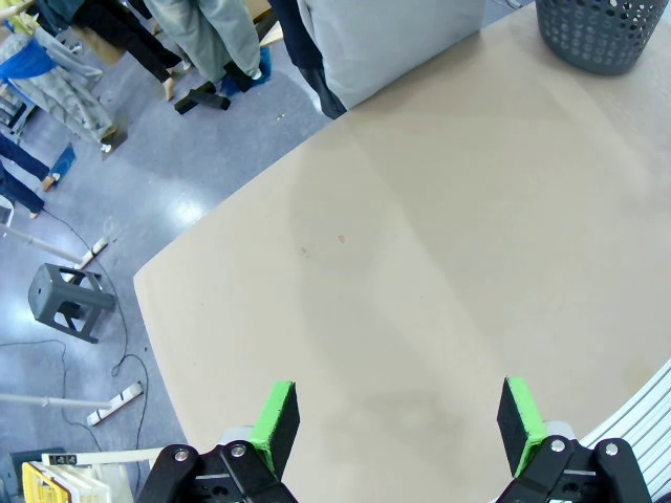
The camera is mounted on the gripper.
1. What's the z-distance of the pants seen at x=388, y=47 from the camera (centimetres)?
49.2 centimetres
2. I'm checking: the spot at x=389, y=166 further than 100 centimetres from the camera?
No
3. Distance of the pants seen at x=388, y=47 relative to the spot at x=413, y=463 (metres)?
0.564 metres
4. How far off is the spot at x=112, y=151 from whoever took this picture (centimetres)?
230.7 centimetres
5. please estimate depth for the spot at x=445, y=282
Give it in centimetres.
46.6 centimetres
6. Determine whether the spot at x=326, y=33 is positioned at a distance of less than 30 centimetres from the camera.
No
